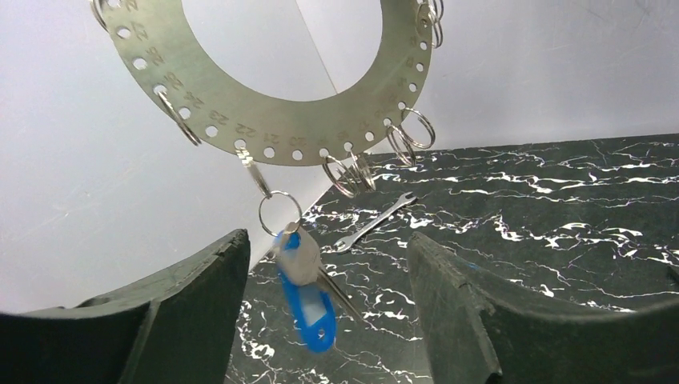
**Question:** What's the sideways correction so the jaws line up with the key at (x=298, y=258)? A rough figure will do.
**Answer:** left: 1 centimetre

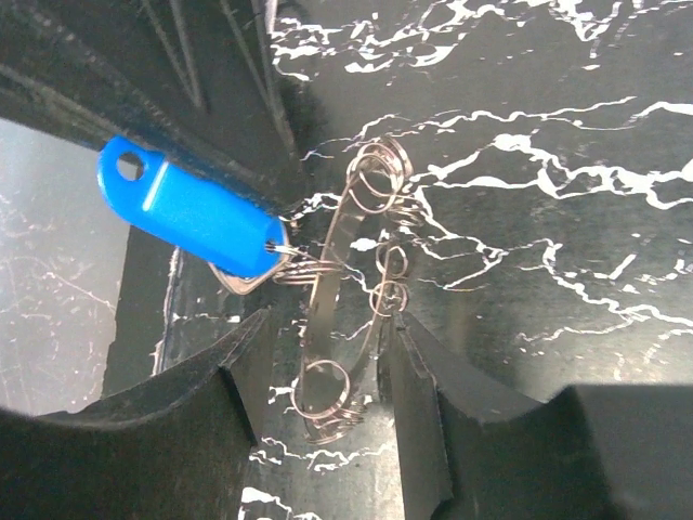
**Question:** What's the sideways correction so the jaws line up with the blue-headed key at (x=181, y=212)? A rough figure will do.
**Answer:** left: 3 centimetres

